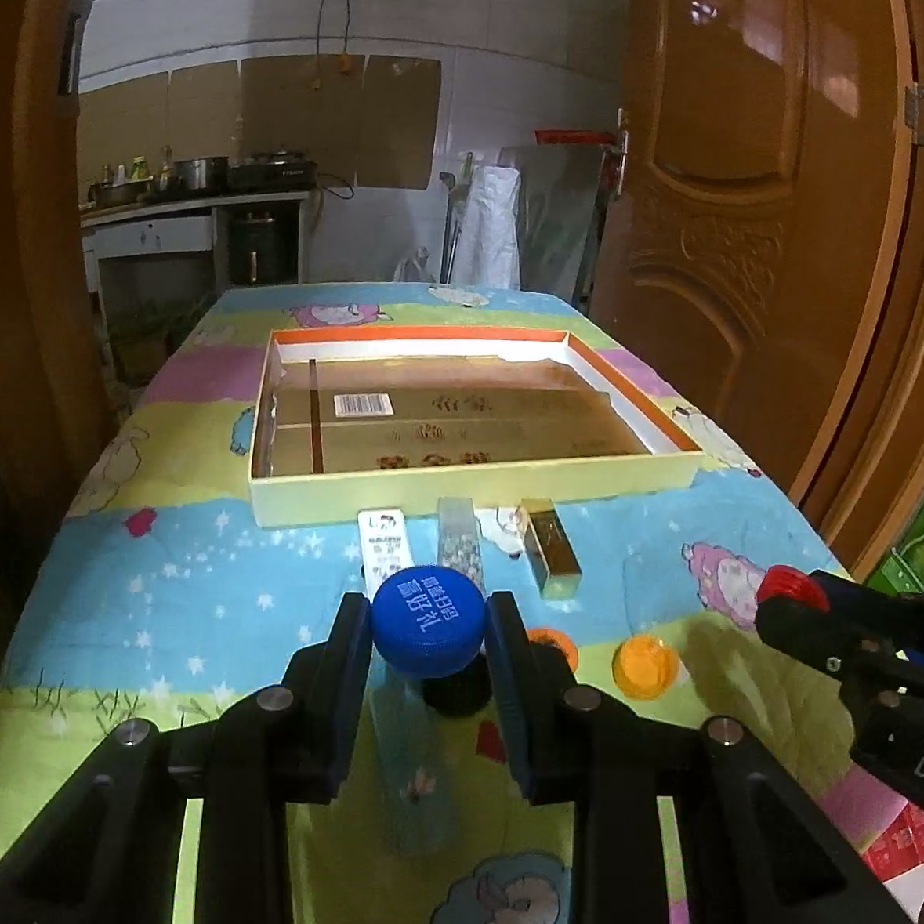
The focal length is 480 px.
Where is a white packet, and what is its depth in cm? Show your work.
Location: (385, 546)
Edges: (362, 557), (410, 551)
Span in pixels = √((410 - 362)² + (557 - 551)²) = 48 px
True span ≈ 2.4 cm
Distance = focal length · true span / span in pixels = 480 · 2.4 / 48 = 24.0 cm
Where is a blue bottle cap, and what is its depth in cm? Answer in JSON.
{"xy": [429, 621], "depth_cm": 11.2}
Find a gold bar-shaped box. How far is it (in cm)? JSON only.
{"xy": [554, 554], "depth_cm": 23.6}
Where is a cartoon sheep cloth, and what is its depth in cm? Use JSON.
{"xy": [186, 640], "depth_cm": 18.9}
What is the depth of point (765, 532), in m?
0.287
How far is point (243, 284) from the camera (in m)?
1.648
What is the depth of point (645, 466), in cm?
29.3
